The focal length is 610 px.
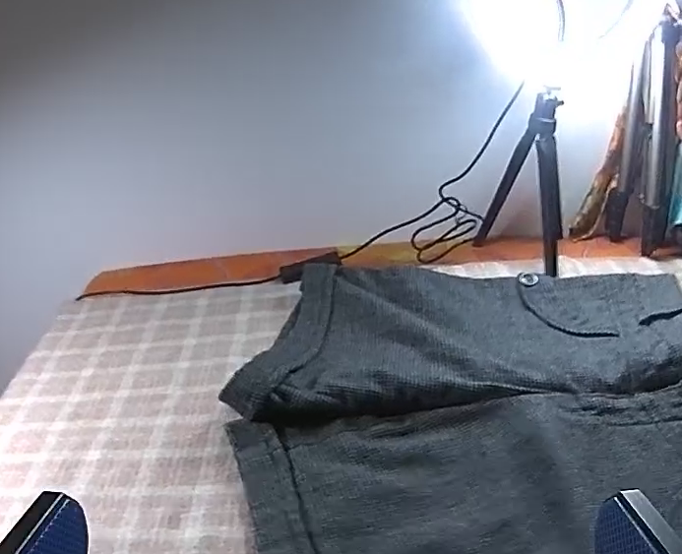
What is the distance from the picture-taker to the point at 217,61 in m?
0.60

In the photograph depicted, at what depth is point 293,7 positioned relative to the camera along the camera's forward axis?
579 millimetres

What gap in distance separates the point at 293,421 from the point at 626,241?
48.8 centimetres

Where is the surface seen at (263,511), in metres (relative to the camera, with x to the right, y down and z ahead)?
(-0.045, 0.134, 0.330)

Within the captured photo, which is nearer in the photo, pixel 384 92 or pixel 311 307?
pixel 311 307

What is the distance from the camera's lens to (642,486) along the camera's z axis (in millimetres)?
313

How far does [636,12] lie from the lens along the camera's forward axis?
0.53m

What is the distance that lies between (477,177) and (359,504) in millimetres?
432

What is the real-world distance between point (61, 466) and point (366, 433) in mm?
217

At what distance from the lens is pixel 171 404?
1.465 feet

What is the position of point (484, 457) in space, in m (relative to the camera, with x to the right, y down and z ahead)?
(0.088, 0.109, 0.352)

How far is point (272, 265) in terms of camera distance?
2.195ft

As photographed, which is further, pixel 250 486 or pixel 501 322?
pixel 501 322

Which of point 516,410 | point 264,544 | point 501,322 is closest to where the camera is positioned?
point 264,544

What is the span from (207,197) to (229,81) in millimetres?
136

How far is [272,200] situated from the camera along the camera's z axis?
67.9 cm

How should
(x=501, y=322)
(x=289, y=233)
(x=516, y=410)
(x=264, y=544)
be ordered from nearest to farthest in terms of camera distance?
1. (x=264, y=544)
2. (x=516, y=410)
3. (x=501, y=322)
4. (x=289, y=233)

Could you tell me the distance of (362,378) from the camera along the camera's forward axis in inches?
16.13

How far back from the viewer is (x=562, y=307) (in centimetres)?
51.0

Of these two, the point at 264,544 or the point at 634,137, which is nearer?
the point at 264,544

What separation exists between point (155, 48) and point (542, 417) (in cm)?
52.0

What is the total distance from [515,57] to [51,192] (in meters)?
0.54

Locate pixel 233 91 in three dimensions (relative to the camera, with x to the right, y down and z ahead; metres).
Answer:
(-0.114, -0.198, 0.621)
